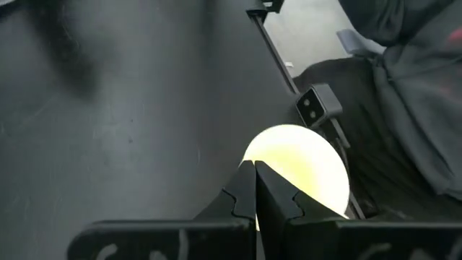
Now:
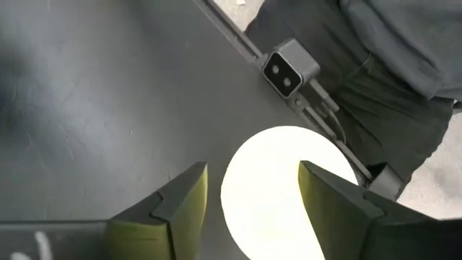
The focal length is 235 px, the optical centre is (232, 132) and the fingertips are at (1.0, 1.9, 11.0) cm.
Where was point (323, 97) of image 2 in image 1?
[339, 134]
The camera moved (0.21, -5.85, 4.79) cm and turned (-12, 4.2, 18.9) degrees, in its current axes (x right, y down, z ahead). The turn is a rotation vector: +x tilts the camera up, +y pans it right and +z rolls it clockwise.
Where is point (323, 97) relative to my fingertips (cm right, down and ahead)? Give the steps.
Match in image 1: (339, 134)
Lens distortion: small
Corrected for the turn = (339, 134) rotated by (12, -4.2, -18.9) degrees = (309, 53)
Parallax in y = 53 − 97 = -44 px
Pixels from centre = 53 − 132 = -79 px
Depth = (focal length × move down − pixels from centre × move ahead) / parallax = (235 × (-5.85) − (-79) × 4.79) / (-44) = (-1374.75 − (-378.41)) / (-44) = -996.34 / (-44) = 22.6 cm
Right of the camera = (x − centre x) × depth / focal length = (323 − 232) × 22.6 / 235 = 8.8 cm
Down from the camera = (y − centre y) × depth / focal length = (97 − 132) × 22.6 / 235 = -3.4 cm
Offset = (right, down, depth) − fingertips = (8.8, -3.4, 22.6) − (1.0, 1.9, 11.0) = (7.8, -5.3, 11.6) cm
Between the fingers? no
